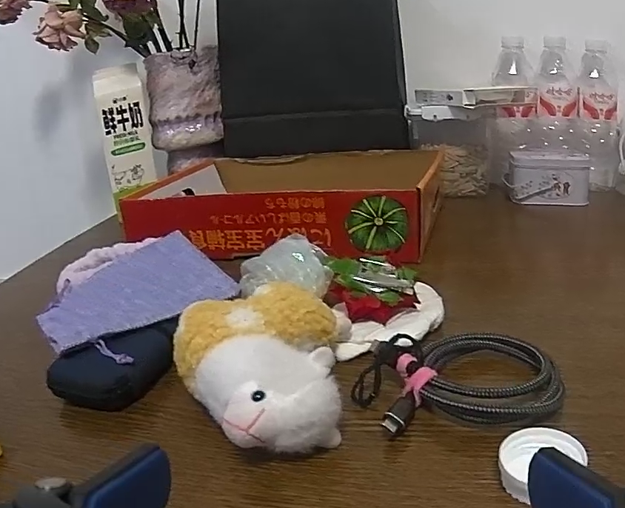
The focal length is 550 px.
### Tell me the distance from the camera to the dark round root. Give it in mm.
I can't answer that: there isn't a dark round root in the photo.

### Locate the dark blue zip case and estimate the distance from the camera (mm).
105,376, 317 millimeters

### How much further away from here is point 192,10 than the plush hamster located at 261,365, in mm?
573 millimeters

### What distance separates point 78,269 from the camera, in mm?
444 millimeters

